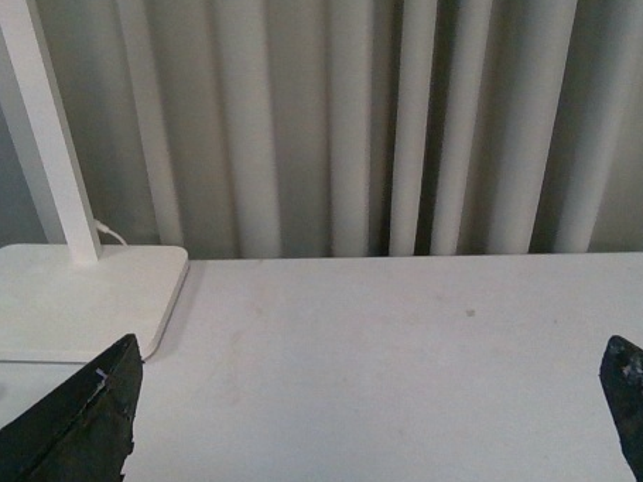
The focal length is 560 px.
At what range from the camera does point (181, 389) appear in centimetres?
44.7

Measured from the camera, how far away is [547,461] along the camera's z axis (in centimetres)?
39.0

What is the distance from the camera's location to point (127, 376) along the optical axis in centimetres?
9.4

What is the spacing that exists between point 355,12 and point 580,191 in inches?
11.71

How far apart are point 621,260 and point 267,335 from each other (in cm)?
38.9

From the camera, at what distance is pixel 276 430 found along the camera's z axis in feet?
1.357

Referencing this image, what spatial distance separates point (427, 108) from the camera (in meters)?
0.554

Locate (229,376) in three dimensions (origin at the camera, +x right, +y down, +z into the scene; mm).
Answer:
(-75, 110, 459)

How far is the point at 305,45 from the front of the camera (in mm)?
539

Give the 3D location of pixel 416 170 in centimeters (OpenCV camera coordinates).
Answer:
(9.8, -7.4, 58.4)

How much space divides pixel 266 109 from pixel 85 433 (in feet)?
1.632

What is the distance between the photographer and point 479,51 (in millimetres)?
515

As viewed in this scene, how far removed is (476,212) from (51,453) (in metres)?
0.604

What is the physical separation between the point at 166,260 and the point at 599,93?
453mm

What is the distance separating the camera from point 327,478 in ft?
1.245

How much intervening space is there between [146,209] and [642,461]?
0.613 meters

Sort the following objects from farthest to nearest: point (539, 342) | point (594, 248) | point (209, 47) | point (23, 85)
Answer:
point (594, 248) → point (209, 47) → point (539, 342) → point (23, 85)

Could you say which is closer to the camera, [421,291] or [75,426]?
[75,426]

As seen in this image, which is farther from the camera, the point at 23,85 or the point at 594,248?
the point at 594,248

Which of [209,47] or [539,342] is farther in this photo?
[209,47]

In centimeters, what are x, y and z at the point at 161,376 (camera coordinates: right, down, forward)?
(-13.0, 11.0, 45.9)

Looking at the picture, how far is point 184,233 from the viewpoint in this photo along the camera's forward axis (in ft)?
2.142

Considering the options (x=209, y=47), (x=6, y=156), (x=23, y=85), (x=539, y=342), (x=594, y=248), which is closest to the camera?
(x=23, y=85)
